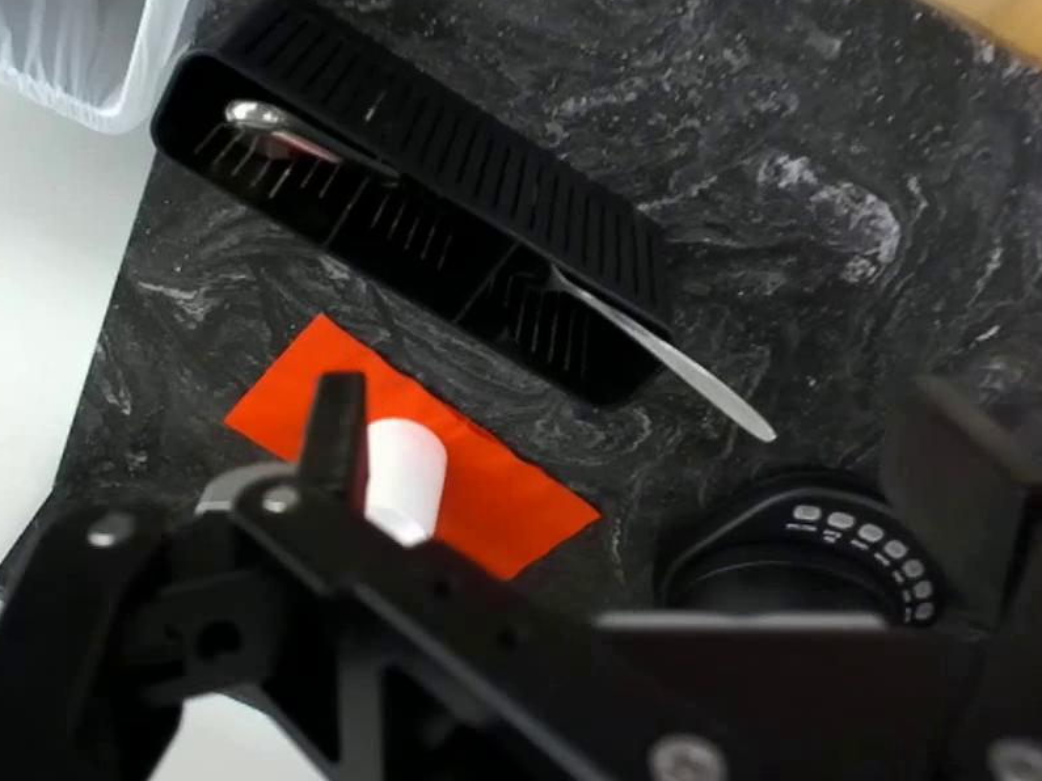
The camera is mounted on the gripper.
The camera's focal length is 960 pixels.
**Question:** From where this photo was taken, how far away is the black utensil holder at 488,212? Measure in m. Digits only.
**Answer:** 0.437

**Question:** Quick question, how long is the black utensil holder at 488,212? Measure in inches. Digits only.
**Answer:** 9.8

